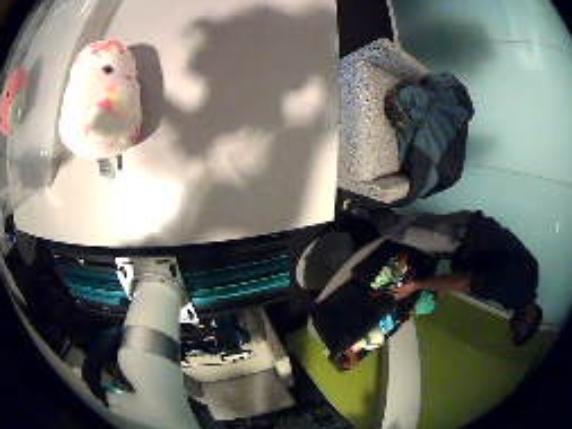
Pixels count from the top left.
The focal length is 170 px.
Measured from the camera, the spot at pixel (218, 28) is 14.5 centimetres away.
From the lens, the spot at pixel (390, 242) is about 101.7 centimetres away.
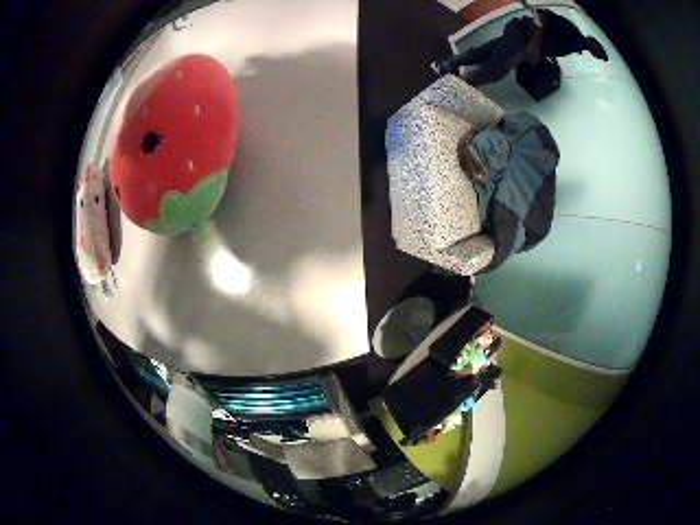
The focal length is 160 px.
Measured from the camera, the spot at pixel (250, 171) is 12.1 centimetres away.
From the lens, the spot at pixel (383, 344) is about 115.4 centimetres away.
